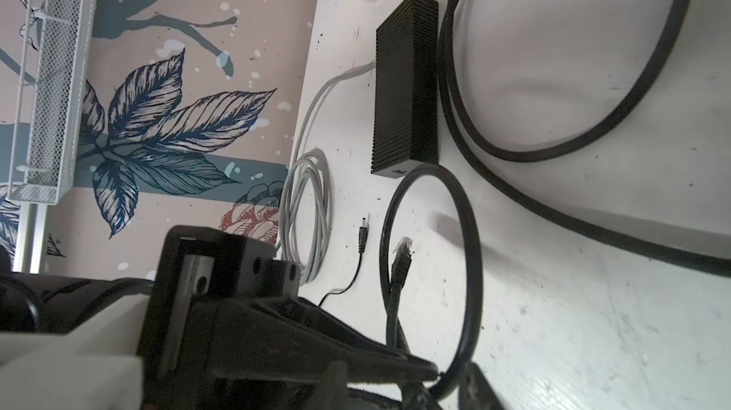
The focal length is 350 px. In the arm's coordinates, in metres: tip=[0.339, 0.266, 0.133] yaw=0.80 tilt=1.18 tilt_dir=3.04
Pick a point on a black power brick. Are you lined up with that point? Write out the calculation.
Black power brick: at (405, 124)
Spot straight below the gripper: (623, 352)
Gap right in the image ≈ -0.121 m
Gap up in the image ≈ 0.150 m
Image right, in the arm's axes = (cos(yaw), sin(yaw)) = (cos(0.80), sin(0.80)) = (0.697, 0.717)
Image up, in the arm's axes = (-sin(yaw), cos(yaw)) = (-0.717, 0.697)
Move = gap right × image right + gap up × image up = -0.121 × (0.697, 0.717) + 0.150 × (-0.717, 0.697) = (-0.192, 0.018) m
Target = tip + move = (0.339, 0.266) + (-0.192, 0.018) = (0.147, 0.284) m
Length of the move = √((-0.192)² + 0.018²) = 0.193 m
Lined up (within 0.02 m)? 0.193 ≥ 0.02, so no
